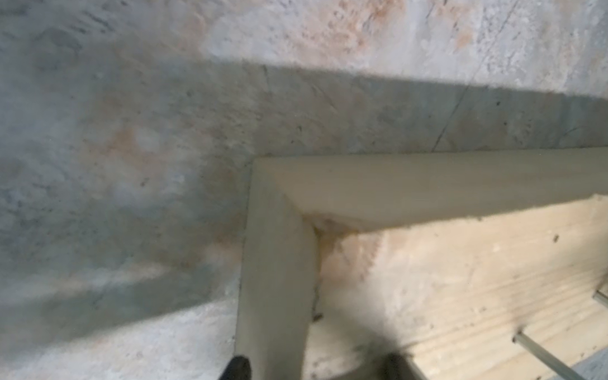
1. I need to know: is point <574, 297> over 0.09 meters from the camera? Write 1 for yes and 0 for no.
1
2. I need to know: is point <291, 91> over 0.2 meters from the camera? Write 1 for yes and 0 for no.
0
3. I need to know: is point <161, 40> over 0.2 meters from the camera? Write 1 for yes and 0 for no.
0
